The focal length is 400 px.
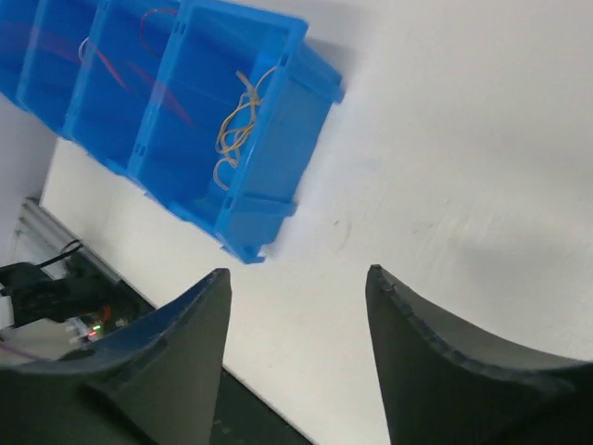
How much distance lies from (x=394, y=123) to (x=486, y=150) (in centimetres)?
9.4

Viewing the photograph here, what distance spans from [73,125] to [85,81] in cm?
5.9

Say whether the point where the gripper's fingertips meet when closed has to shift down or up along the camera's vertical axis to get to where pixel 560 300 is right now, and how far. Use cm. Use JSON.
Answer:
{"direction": "down", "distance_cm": 4.6}

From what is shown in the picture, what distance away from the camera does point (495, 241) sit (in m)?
0.352

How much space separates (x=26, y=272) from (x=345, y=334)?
47.3cm

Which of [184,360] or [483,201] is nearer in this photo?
[184,360]

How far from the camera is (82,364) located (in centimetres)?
6.3

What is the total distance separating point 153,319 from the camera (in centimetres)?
9.4

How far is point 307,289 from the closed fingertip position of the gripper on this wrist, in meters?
0.309

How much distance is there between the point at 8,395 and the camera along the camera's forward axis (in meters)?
0.041

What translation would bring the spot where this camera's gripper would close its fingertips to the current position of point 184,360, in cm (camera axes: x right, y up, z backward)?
(-2.6, -1.2, 6.0)

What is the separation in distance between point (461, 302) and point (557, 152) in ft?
0.499

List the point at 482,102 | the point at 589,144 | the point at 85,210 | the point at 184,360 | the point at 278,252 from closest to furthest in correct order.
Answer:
the point at 184,360, the point at 589,144, the point at 482,102, the point at 278,252, the point at 85,210

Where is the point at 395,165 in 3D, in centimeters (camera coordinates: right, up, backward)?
(10.0, 5.8, -40.4)

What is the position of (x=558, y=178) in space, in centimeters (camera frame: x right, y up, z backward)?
(21.9, 3.7, -32.9)

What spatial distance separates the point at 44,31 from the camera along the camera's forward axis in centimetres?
57.7

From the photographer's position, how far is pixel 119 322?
61.9cm

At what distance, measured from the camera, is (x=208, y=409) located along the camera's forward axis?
11.2cm

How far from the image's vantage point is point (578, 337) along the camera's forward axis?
317mm

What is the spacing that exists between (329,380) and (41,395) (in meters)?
0.423

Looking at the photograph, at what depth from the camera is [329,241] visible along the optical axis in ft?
1.443

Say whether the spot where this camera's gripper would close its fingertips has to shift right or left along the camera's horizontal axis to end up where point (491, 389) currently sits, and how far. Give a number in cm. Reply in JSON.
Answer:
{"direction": "right", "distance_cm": 2.5}

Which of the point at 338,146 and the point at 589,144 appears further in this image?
the point at 338,146

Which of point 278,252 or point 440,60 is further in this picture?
point 278,252

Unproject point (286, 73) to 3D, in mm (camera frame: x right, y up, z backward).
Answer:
(-8, 129, -347)

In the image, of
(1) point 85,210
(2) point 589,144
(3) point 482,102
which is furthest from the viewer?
(1) point 85,210

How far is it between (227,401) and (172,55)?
0.416 m
